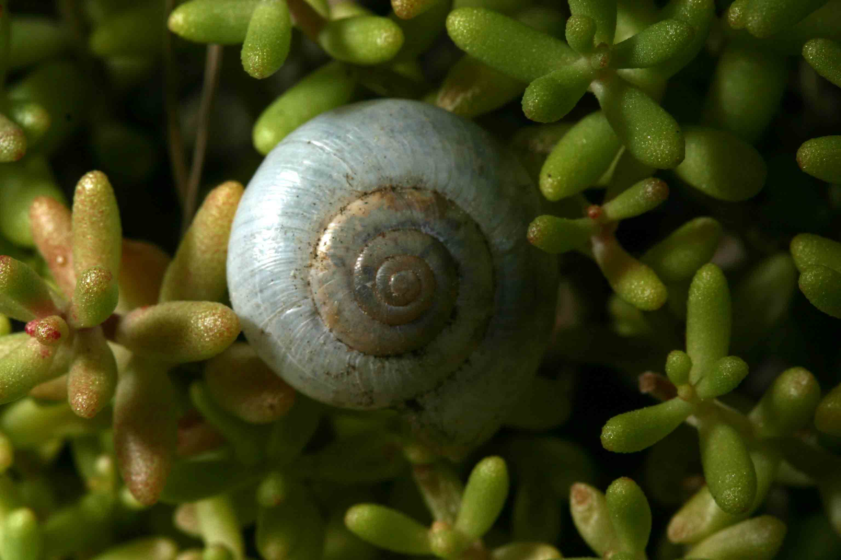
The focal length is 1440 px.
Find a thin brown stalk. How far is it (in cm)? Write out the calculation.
Location: (202, 130)
Edge pixels: (185, 231), (215, 44)
Size in the image = sqrt((215 - 185)^2 + (231 - 44)^2) = 189 px
True size: about 1.0 cm
Distance = focal length * true size / size in the image = 1440 * 1.0 / 189 = 7.6 cm
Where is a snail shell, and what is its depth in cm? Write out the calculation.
Location: (396, 268)
Edge pixels: (290, 134), (504, 416)
Size in the image = sqrt((504 - 290)^2 + (416 - 134)^2) = 354 px
True size: about 1.6 cm
Distance = focal length * true size / size in the image = 1440 * 1.6 / 354 = 6.5 cm
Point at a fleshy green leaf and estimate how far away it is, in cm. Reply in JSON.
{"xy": [507, 43], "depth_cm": 6.3}
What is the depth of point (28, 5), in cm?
8.5
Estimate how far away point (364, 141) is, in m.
0.064
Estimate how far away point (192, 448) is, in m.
0.070
